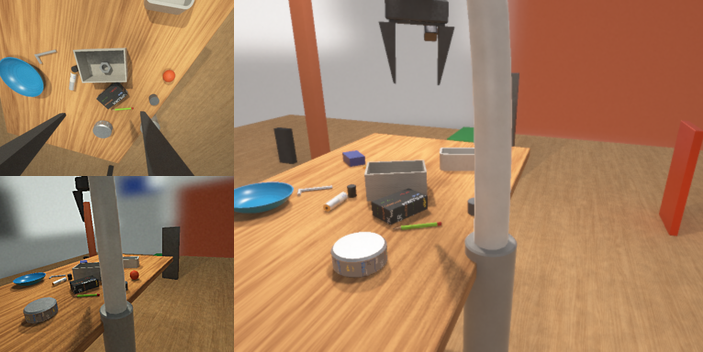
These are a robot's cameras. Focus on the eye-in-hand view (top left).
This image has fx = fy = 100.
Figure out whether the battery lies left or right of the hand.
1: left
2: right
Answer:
1: left
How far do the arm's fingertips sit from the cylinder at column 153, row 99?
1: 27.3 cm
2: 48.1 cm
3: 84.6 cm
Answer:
1: 27.3 cm
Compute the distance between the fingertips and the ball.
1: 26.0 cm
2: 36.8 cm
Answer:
1: 26.0 cm
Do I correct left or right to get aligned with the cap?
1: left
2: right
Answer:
1: left
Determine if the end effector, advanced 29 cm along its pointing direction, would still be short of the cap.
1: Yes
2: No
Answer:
2: No
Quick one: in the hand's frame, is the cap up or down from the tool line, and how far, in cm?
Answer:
up 0.9 cm
